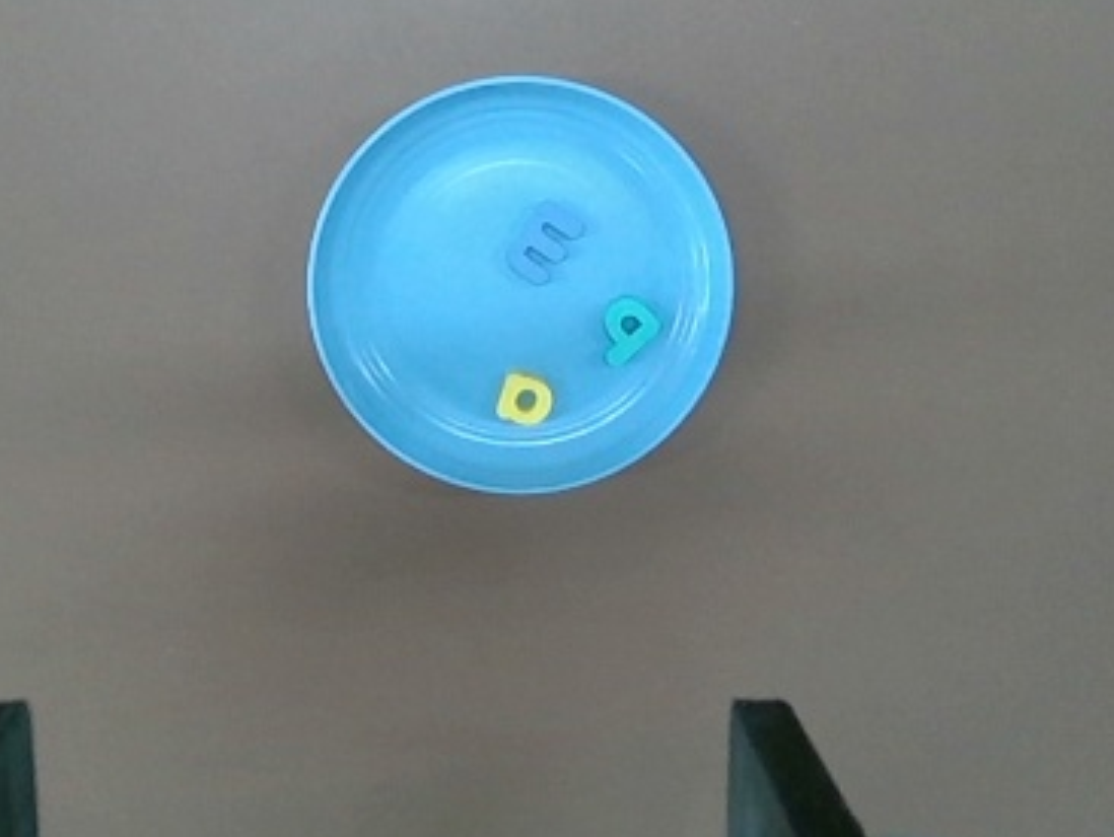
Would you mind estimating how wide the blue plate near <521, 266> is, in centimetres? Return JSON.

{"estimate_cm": 19.5}

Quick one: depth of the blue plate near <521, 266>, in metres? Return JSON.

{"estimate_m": 0.563}

